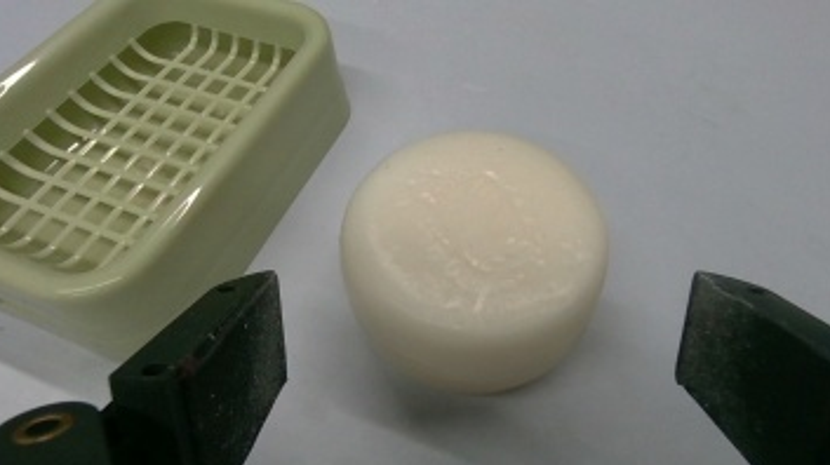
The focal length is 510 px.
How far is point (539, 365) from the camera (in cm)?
11.8
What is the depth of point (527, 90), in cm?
19.6
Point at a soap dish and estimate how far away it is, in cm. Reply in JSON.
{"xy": [132, 153], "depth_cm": 15.9}
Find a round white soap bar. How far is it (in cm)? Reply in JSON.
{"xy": [471, 240], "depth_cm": 11.7}
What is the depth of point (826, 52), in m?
0.209
